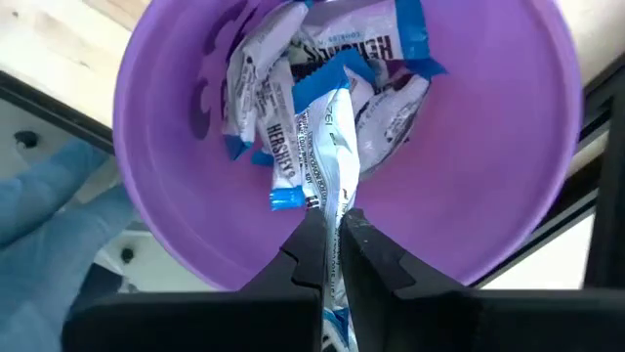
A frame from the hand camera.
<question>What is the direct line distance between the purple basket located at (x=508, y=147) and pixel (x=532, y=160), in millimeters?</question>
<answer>11 millimeters</answer>
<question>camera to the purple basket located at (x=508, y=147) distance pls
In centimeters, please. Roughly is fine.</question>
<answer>13 centimeters</answer>
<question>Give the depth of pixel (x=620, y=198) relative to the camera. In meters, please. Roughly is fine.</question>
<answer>0.15 meters</answer>
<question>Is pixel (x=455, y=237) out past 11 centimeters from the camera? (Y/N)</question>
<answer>Y</answer>
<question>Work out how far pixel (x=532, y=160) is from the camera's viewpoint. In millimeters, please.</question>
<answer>118 millimeters</answer>
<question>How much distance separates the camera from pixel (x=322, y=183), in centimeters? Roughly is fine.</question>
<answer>11 centimeters</answer>
